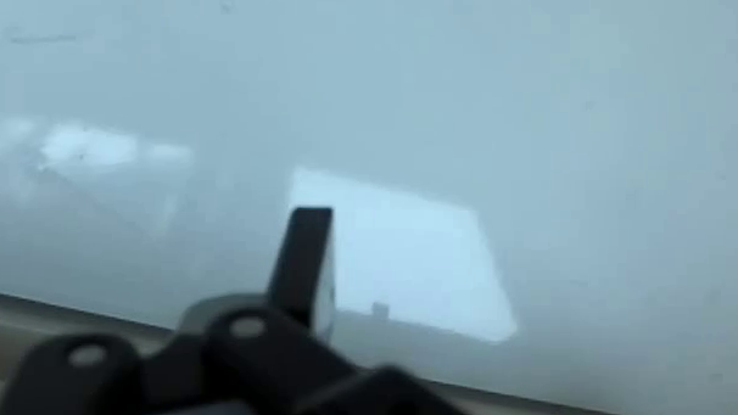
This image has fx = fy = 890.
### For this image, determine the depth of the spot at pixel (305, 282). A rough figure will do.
Maybe 131 millimetres.

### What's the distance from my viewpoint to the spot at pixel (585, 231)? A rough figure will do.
It's about 415 millimetres away.

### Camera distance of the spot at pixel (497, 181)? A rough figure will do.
Roughly 404 millimetres from the viewpoint.

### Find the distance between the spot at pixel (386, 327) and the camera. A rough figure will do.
Close to 430 millimetres.

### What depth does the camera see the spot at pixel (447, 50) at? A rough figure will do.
It's about 380 millimetres away.

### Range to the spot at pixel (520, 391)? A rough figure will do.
Close to 446 millimetres.

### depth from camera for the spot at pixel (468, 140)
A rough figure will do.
It's roughly 396 millimetres from the lens.

